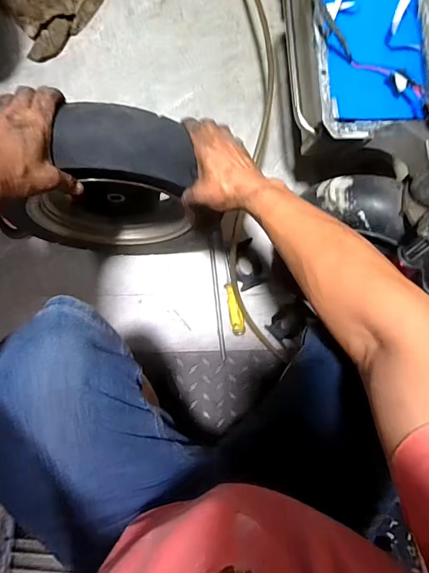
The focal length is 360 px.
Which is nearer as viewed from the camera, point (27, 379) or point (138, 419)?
point (27, 379)

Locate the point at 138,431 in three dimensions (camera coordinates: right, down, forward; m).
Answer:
(-0.087, 0.167, 0.409)

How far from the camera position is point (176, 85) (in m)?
0.856

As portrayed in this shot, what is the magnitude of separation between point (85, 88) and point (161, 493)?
864 mm

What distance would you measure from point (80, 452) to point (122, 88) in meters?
0.812

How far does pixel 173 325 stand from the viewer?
828 millimetres

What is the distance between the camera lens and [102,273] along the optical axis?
2.672 ft

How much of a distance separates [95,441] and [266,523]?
0.191m

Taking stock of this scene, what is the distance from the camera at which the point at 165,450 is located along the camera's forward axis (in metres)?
0.440

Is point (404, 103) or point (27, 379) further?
point (404, 103)

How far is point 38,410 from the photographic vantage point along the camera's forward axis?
1.107 feet

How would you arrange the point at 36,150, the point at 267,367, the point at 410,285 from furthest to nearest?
the point at 267,367 → the point at 36,150 → the point at 410,285

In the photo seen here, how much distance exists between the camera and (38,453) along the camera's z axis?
0.347 metres

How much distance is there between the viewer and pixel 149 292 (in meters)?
0.830

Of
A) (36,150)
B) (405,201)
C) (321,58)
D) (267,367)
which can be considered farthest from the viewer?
(267,367)

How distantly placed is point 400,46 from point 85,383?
0.711 meters

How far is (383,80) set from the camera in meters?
0.583

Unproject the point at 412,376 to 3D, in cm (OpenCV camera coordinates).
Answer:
(14.8, 6.7, 26.5)

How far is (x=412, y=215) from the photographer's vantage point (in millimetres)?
508

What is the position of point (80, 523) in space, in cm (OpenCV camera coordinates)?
(-14.8, 26.2, 39.4)

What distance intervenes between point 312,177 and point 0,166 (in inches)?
24.99

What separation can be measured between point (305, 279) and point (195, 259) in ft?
1.576

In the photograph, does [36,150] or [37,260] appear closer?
[36,150]
